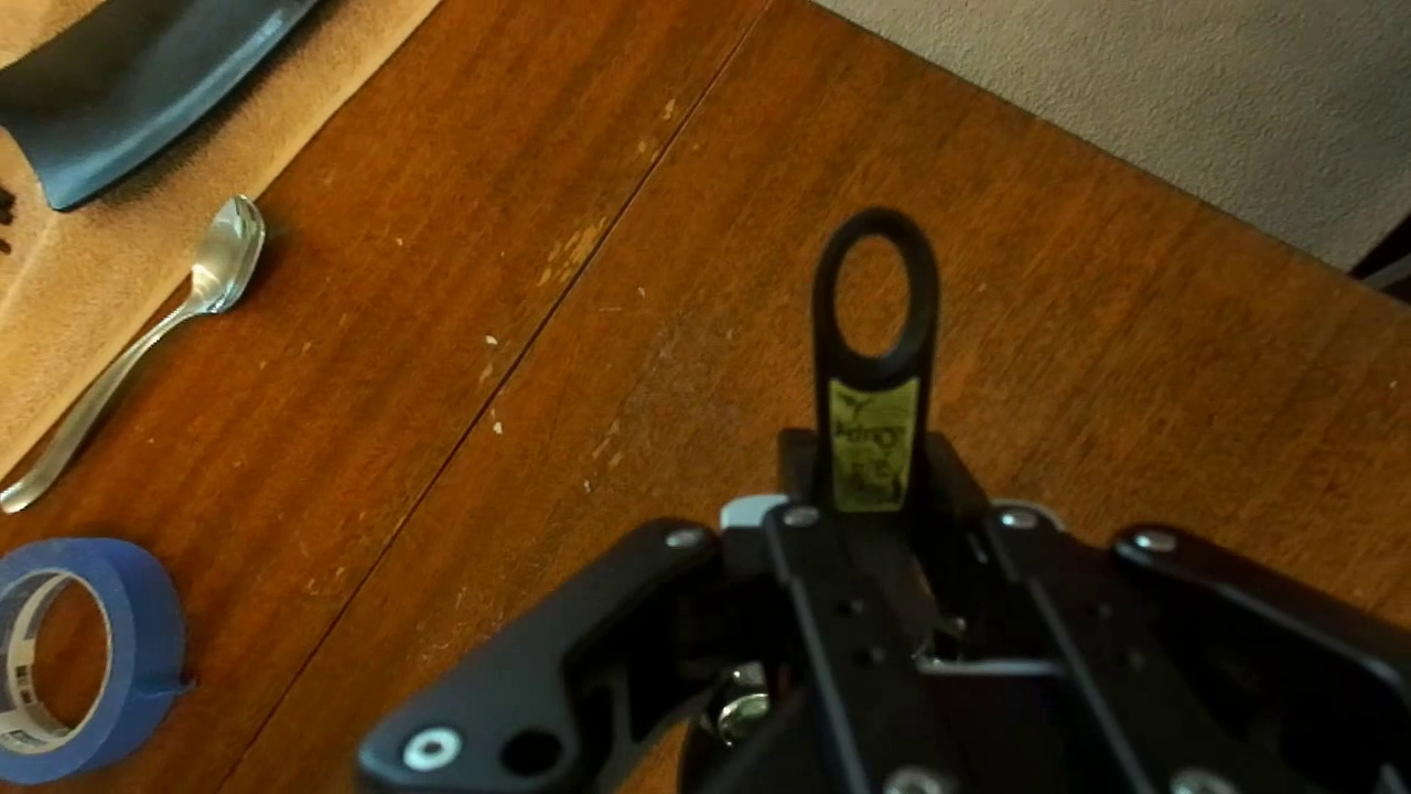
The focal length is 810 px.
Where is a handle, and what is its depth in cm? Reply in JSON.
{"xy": [27, 489], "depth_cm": 40.9}
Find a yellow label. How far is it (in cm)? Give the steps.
Pixel: (869, 415)
Edge pixels: (831, 445), (912, 445)
Apparent size = 912 − 831 = 81 px
True size ≈ 1.5 cm
Depth = focal length × true size / apparent size = 810 × 1.5 / 81 = 15.0 cm
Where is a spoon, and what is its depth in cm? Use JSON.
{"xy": [227, 255], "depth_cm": 38.3}
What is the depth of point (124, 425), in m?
0.407
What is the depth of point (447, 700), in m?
0.088
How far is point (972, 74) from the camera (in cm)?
109.9
